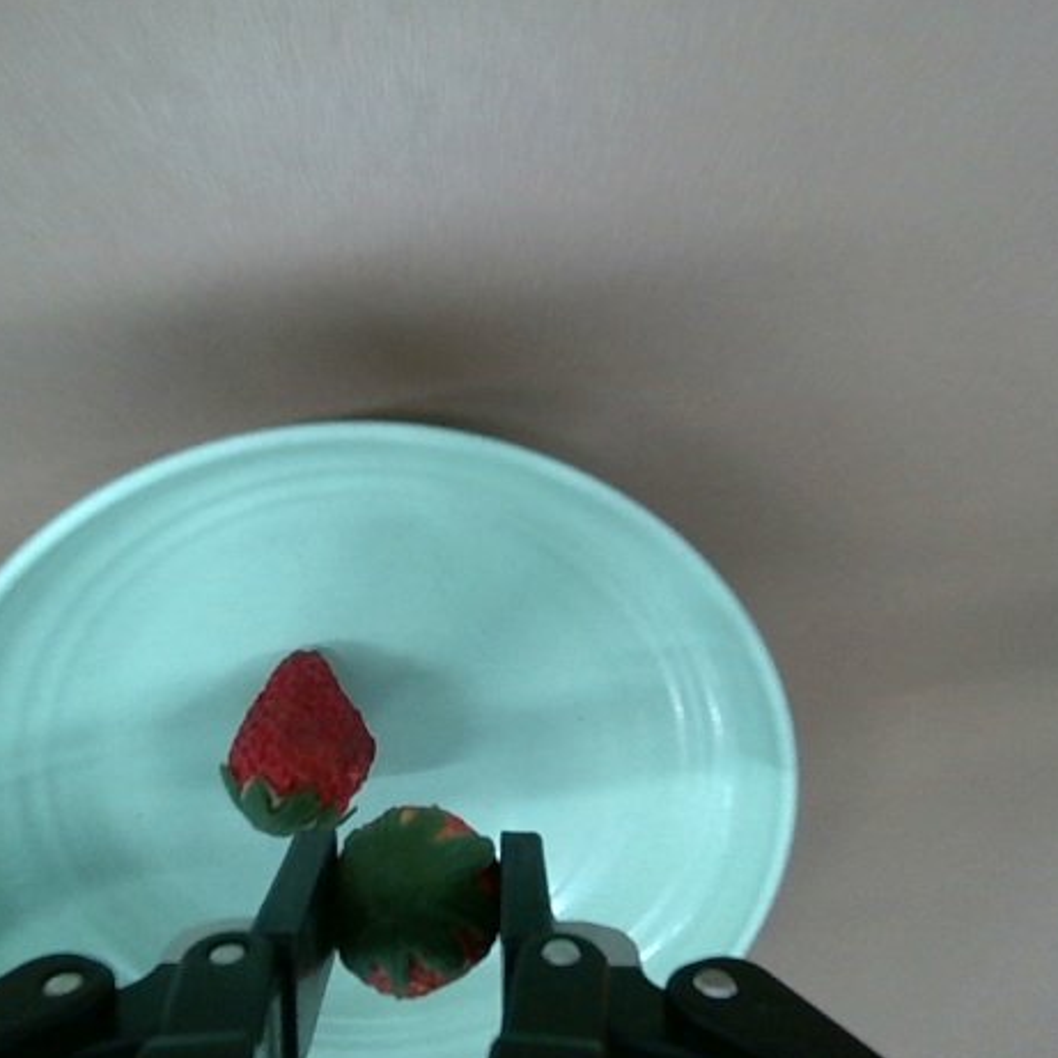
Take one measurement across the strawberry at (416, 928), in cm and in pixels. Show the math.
Real size ≈ 3.0 cm
Edge pixels: (416, 806), (416, 997)
Apparent size = 997 - 806 = 191 px
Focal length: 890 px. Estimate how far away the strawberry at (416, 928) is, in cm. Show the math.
Depth = focal length * real size / apparent size = 890 * 3.0 / 191 = 14.0 cm
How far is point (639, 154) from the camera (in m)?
0.178
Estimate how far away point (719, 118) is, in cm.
17.7
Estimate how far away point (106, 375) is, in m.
0.186
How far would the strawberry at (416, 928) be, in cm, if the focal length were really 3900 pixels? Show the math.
Depth = focal length * real size / apparent size = 3900 * 3.0 / 191 = 61.3 cm
